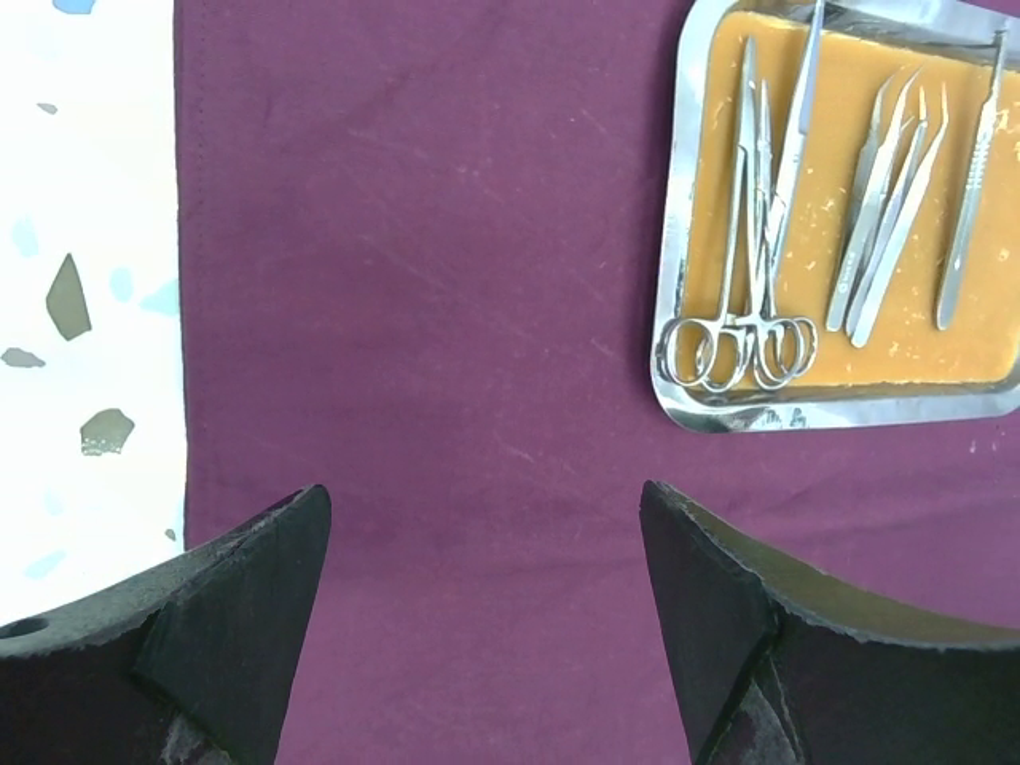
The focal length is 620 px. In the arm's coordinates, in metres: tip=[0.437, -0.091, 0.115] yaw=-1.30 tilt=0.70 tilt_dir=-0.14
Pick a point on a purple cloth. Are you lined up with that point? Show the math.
Purple cloth: pixel (423, 182)
Where the gripper would land if lowered straight down: (416, 402)
Error right in the picture ≈ 0.004 m
Error up in the picture ≈ 0.080 m
Picture right, in the arm's axes = (cos(yaw), sin(yaw)) = (cos(-1.30), sin(-1.30)) = (0.267, -0.964)
Picture up, in the arm's axes = (-sin(yaw), cos(yaw)) = (0.964, 0.267)
Move = error right × picture right + error up × picture up = 0.004 × (0.267, -0.964) + 0.080 × (0.964, 0.267) = (0.078, 0.018) m
Target = tip + move = (0.437, -0.091) + (0.078, 0.018) = (0.515, -0.073) m
Distance to move = √(0.078² + 0.018²) = 0.080 m
Lined up (within 0.02 m)? 0.080 ≥ 0.02, so no
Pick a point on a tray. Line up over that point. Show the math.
Tray: pixel (950, 27)
Where the gripper would land if lowered straight down: (416, 402)
Error right in the picture ≈ 0.239 m
Error up in the picture ≈ 0.156 m
Picture right, in the arm's axes = (cos(yaw), sin(yaw)) = (cos(-1.30), sin(-1.30)) = (0.267, -0.964)
Picture up, in the arm's axes = (-sin(yaw), cos(yaw)) = (0.964, 0.267)
Move = error right × picture right + error up × picture up = 0.239 × (0.267, -0.964) + 0.156 × (0.964, 0.267) = (0.214, -0.189) m
Target = tip + move = (0.437, -0.091) + (0.214, -0.189) = (0.651, -0.280) m
Distance to move = √(0.214² + (-0.189)²) = 0.286 m
Lined up before moving (within 0.02 m)? 0.286 ≥ 0.02, so no
